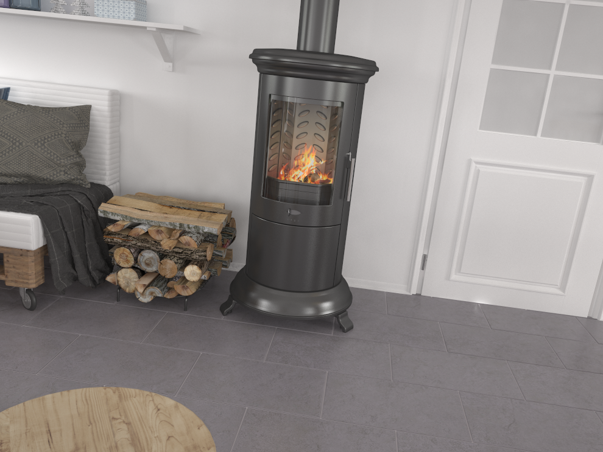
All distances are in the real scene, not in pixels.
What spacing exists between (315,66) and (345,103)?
8.1 inches

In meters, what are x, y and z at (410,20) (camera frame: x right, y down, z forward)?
(0.52, -0.98, 2.58)

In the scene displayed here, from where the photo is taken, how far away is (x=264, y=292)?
7.82ft

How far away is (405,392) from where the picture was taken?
6.60 ft

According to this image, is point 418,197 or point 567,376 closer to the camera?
point 567,376

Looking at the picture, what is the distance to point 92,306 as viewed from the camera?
244 centimetres

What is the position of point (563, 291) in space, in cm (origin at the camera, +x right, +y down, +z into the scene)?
(138, 35, 284)

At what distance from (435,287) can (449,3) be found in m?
1.43

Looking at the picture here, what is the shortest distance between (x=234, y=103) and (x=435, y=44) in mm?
1032

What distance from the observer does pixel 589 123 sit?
262 centimetres

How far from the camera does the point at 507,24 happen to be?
2553 millimetres

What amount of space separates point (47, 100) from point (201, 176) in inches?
33.9

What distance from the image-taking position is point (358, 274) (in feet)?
9.67

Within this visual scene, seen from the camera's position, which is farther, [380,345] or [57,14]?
[57,14]

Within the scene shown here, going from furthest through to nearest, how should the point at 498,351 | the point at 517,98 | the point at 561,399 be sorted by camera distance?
the point at 517,98
the point at 498,351
the point at 561,399

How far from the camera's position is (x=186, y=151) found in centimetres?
288

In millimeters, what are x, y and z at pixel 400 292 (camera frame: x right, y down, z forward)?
(539, 365, 2935)

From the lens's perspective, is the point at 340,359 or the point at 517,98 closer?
the point at 340,359

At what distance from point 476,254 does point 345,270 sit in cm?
70

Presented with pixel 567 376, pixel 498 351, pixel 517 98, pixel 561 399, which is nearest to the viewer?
pixel 561 399

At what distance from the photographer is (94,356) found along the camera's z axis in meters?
2.04

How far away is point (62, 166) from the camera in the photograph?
2526 mm

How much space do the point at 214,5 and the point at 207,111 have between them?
0.51m
